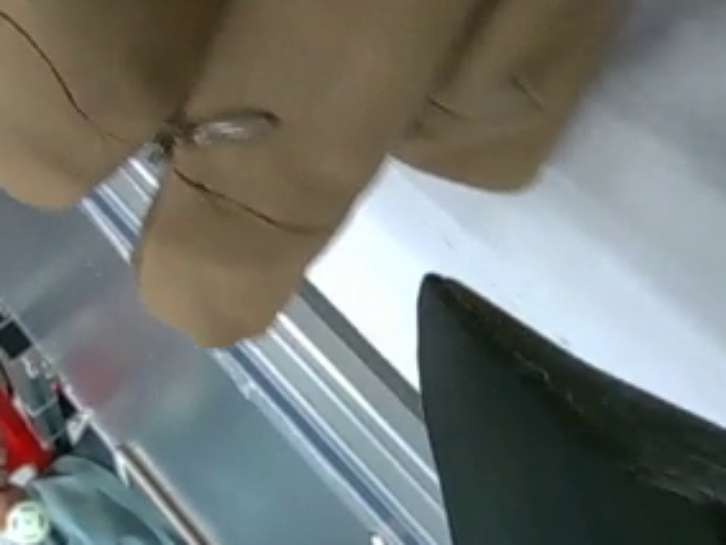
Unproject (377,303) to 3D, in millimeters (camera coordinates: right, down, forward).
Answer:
(3, 8, 274)

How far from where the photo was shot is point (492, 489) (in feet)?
0.383

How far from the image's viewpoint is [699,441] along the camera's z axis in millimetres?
93

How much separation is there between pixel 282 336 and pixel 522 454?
0.830 ft

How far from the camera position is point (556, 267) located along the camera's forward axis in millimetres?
199

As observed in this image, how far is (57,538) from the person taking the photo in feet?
3.443

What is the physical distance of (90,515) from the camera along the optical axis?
1.064 metres

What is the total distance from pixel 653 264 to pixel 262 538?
45.2cm

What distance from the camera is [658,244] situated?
172 mm

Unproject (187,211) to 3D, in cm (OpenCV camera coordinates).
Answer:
(-2.6, -0.9, 14.9)

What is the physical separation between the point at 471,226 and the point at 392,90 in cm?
9.6

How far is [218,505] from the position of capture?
635mm

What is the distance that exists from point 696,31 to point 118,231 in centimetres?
30.5

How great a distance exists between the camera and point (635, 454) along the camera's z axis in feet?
0.290

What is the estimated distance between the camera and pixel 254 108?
0.414 ft

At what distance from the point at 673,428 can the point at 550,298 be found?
0.113m

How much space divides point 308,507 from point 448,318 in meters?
0.355

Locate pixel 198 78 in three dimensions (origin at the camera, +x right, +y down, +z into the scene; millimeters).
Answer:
(-21, -25, 126)
